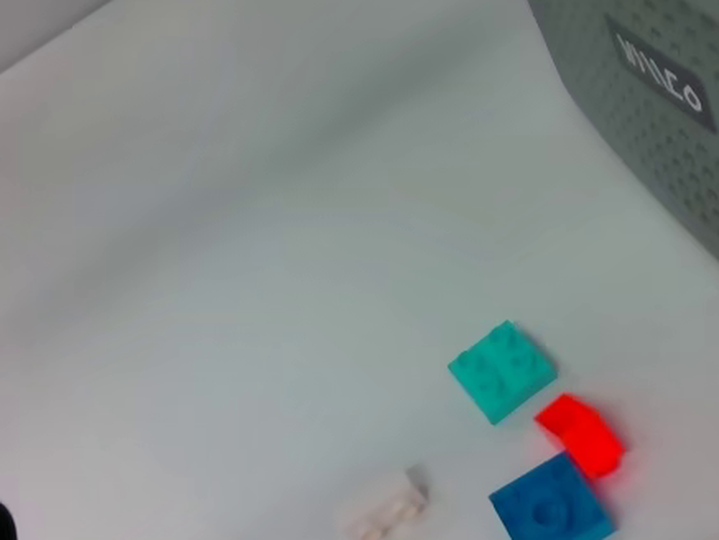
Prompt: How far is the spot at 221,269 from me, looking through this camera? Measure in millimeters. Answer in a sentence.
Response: The camera is separated from the spot at 221,269 by 514 millimeters.

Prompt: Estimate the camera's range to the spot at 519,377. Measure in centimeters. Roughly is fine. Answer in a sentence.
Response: The depth of the spot at 519,377 is 38 centimeters.

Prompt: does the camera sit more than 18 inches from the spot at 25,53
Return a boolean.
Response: true

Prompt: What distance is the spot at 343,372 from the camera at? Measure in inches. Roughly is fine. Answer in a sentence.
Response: From the lens, the spot at 343,372 is about 17 inches away.

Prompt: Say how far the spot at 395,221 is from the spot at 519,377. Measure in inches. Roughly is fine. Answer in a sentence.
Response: The estimated distance from the spot at 519,377 to the spot at 395,221 is 5 inches.

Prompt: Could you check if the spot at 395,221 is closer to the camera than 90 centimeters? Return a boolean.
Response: true

